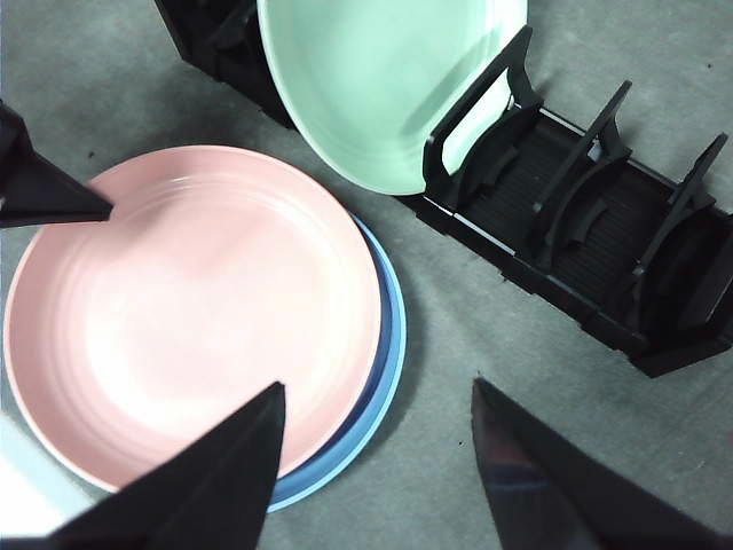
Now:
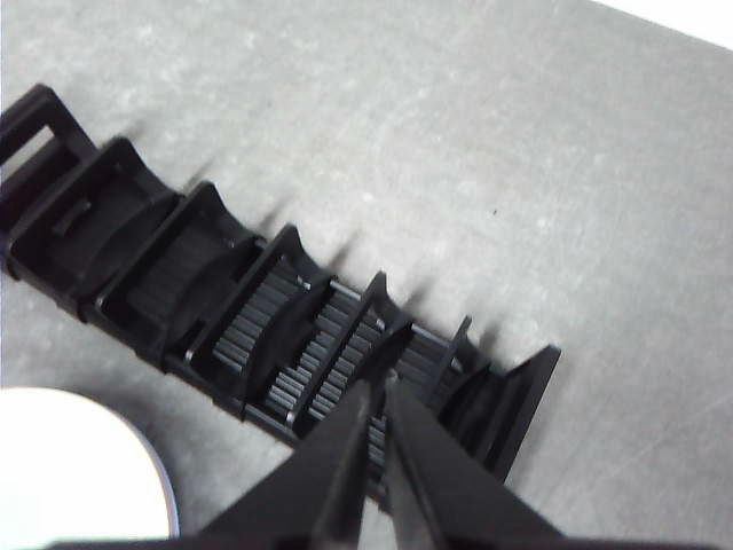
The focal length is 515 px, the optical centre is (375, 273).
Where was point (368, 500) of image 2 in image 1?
[569, 319]
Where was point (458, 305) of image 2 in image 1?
[668, 151]
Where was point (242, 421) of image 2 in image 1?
[442, 234]
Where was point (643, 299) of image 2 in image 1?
out of view
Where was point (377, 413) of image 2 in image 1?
[584, 239]
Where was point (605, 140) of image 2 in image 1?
out of view
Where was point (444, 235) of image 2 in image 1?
[654, 82]
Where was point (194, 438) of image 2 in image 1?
[396, 242]
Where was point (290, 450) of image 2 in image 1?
[490, 266]
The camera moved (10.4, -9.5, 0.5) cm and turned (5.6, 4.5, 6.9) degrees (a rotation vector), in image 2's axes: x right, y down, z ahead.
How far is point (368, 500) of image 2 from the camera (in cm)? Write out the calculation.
Match in image 1: (569, 319)
Lens distortion: small
Corrected for the turn = (569, 319) rotated by (-5.6, -4.5, -6.9) degrees = (533, 347)
Disparity in x = 533 − 368 = 165 px
Pixels from centre = 533 − 375 = 158 px
Depth = (focal length × move right − pixels from centre × move ahead) / disparity = (515 × 10.4 − 158 × 0.5) / 165 = (5356 − 79) / 165 = 5277 / 165 = 32.0 cm
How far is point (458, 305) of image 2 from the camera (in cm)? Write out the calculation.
Match in image 1: (668, 151)
Lens distortion: small
Corrected for the turn = (668, 151) rotated by (-5.6, -4.5, -6.9) degrees = (599, 177)
Disparity in x = 599 − 458 = 141 px
Pixels from centre = 599 − 375 = 224 px
Depth = (focal length × move right − pixels from centre × move ahead) / disparity = (515 × 10.4 − 224 × 0.5) / 141 = (5356 − 112) / 141 = 5244 / 141 = 37.2 cm
